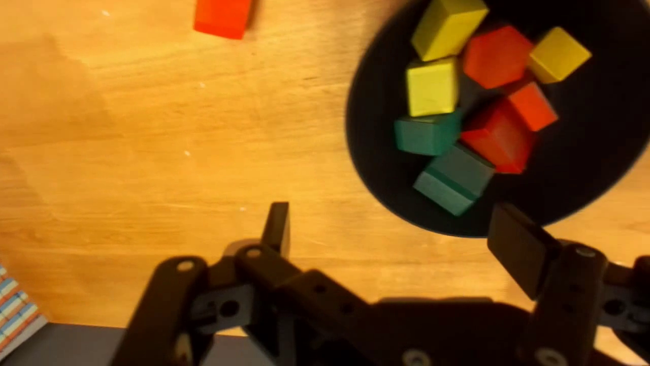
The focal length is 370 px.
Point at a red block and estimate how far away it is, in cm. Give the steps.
Location: (499, 49)
Edge pixels: (490, 31), (507, 83)
Size in the image = sqrt((507 - 490)^2 + (83 - 31)^2) = 55 px
Actual size ≈ 3.4 cm
Distance from the camera = focal length * actual size / size in the image = 370 * 3.4 / 55 = 22.9 cm
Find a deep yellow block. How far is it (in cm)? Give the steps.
Location: (432, 77)
Edge pixels: (430, 62), (435, 114)
Size in the image = sqrt((435 - 430)^2 + (114 - 62)^2) = 52 px
Actual size ≈ 3.4 cm
Distance from the camera = focal length * actual size / size in the image = 370 * 3.4 / 52 = 24.2 cm
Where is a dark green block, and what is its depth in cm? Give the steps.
Location: (427, 133)
Edge pixels: (395, 139), (459, 132)
Size in the image = sqrt((459 - 395)^2 + (139 - 132)^2) = 64 px
Actual size ≈ 4.4 cm
Distance from the camera = focal length * actual size / size in the image = 370 * 4.4 / 64 = 25.4 cm
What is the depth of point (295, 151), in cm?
32.9
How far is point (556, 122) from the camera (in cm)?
26.0
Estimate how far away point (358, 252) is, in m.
0.381
